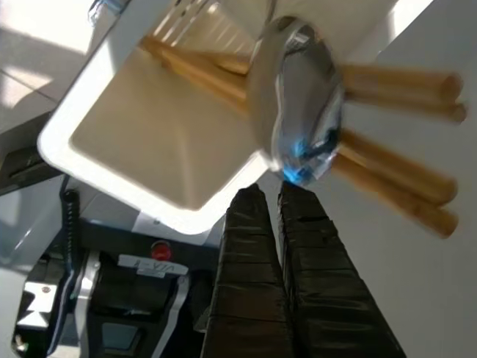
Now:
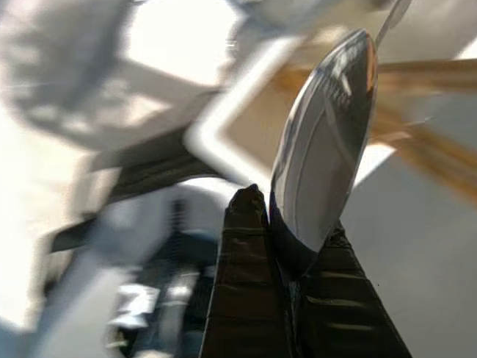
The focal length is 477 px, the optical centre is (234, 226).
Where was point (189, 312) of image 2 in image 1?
[98, 305]
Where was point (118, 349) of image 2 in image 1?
[21, 353]
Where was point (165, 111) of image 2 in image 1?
[44, 86]
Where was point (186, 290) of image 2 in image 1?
[88, 283]
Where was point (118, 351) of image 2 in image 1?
[21, 356]
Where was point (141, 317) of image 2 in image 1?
[41, 316]
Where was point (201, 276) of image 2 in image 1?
[103, 266]
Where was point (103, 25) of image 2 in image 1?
out of view
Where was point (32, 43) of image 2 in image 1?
out of view
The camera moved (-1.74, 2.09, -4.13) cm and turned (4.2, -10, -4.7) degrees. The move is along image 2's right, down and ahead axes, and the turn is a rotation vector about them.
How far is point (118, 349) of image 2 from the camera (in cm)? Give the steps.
Same point in image 1: (21, 353)
Lens distortion: small
With the camera's turn undone = (21, 353) rotated by (-4.2, 10, 4.7) degrees = (101, 368)
Shift in y = 368 - 349 = 19 px
Pixels from centre = 368 - 226 = 142 px
Depth = (focal length * move down - pixels from centre * move ahead) / shift = (477 * 2.09 - 142 * (-4.13)) / 19 = (996.93 - (-586.46)) / 19 = 1583.39 / 19 = 83.3 cm
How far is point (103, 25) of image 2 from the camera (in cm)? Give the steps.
Same point in image 1: out of view, so can't triangulate
Depth ≈ 74.8 cm
